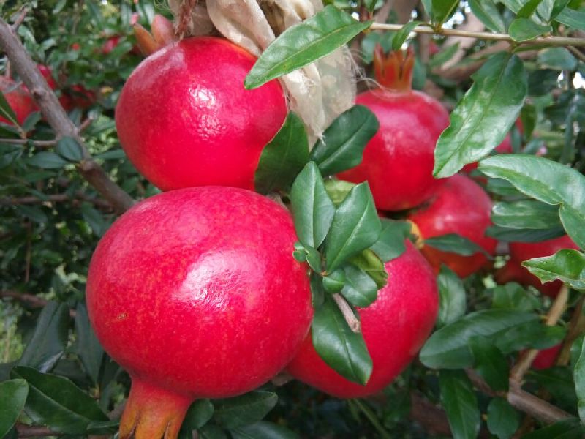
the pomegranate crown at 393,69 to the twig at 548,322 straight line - 17 cm
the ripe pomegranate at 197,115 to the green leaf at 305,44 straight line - 6 cm
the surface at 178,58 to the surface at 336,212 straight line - 10 cm
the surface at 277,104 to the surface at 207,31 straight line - 5 cm
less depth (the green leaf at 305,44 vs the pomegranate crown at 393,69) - the green leaf
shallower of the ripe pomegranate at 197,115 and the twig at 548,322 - the ripe pomegranate
